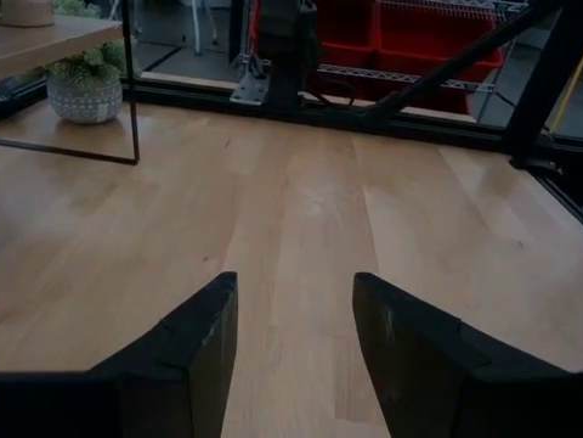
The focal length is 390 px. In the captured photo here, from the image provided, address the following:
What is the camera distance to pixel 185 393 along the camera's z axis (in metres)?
0.056

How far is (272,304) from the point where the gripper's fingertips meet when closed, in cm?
17.7

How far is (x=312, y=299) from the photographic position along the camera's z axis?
29.2cm

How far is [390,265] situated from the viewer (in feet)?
1.117

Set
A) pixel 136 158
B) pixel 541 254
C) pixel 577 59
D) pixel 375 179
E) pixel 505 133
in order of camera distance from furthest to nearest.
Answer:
pixel 505 133 → pixel 577 59 → pixel 375 179 → pixel 136 158 → pixel 541 254

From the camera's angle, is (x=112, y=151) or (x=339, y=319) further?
(x=112, y=151)

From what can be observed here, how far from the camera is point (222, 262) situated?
12.29 inches

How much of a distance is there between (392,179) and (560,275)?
7.62 inches

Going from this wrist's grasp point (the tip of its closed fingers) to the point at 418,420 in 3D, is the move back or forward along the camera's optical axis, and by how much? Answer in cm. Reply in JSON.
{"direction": "back", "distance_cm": 3.6}

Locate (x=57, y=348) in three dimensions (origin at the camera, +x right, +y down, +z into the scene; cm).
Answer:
(-14.0, 7.7, 22.3)

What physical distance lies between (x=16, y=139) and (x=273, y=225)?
33.4 centimetres

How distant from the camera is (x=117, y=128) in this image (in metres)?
0.500

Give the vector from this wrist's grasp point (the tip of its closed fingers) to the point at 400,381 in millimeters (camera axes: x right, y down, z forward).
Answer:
(20, 13, -29)

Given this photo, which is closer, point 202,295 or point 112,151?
point 202,295

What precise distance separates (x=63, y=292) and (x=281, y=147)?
329 mm

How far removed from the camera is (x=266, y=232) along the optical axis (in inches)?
13.93

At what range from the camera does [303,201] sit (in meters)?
0.412

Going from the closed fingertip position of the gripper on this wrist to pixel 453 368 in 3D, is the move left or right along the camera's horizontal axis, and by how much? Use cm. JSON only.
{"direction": "right", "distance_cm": 2.4}

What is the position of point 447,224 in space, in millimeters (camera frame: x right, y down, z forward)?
(158, 6, 412)

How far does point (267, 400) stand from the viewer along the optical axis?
0.716 ft

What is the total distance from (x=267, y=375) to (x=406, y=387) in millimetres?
169

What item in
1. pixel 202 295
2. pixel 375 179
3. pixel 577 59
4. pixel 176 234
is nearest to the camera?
pixel 202 295

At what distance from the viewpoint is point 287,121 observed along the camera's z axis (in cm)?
60.4

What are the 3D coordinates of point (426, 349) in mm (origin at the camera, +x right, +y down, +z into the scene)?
(24, 23, 70)

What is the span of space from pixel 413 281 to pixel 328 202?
12.8 cm

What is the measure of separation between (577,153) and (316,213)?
455mm

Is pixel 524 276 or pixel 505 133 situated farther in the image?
pixel 505 133
